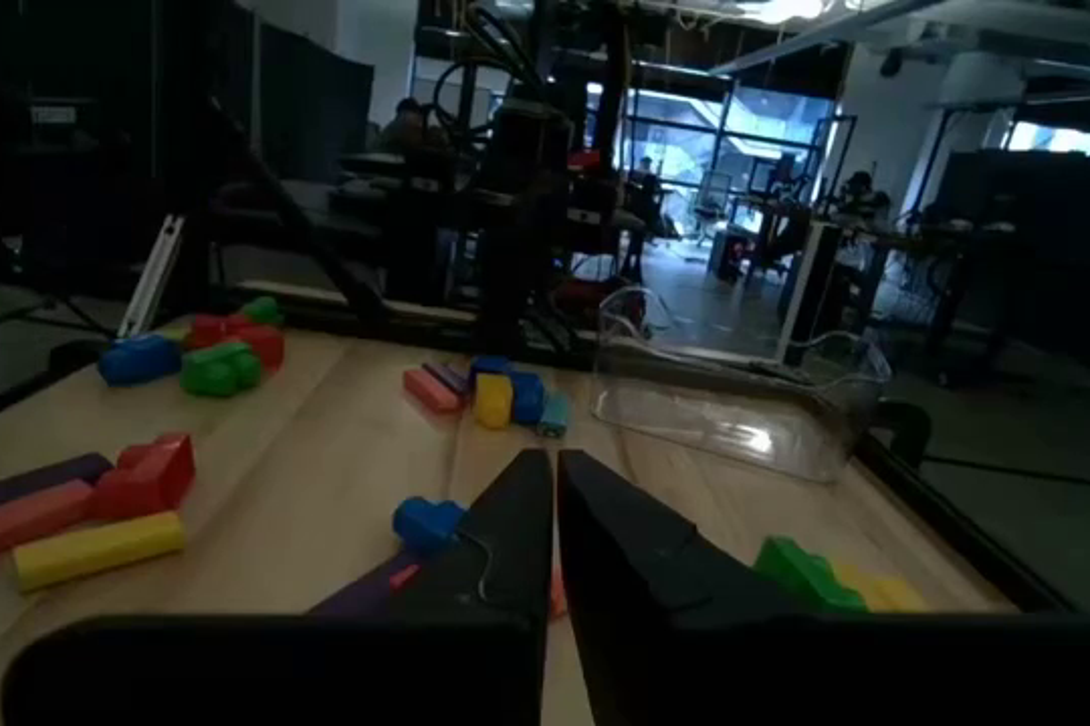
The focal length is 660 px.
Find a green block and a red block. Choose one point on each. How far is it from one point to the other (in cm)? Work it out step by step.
Green block: at (798, 567), depth ≈ 38.3 cm
Red block: at (144, 491), depth ≈ 36.8 cm
Offset in the image plane ≈ 37.9 cm
Depth offset = 38.3 - 36.8 = 1.5 cm
Distance = sqrt(offset in the image plane^2 + depth offset^2) = sqrt(37.9^2 + 1.5^2) = 37.9 cm
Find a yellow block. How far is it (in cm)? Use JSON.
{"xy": [79, 553], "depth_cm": 32.9}
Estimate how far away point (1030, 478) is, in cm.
315.8
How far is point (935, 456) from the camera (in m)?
3.225
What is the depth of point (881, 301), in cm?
488.2
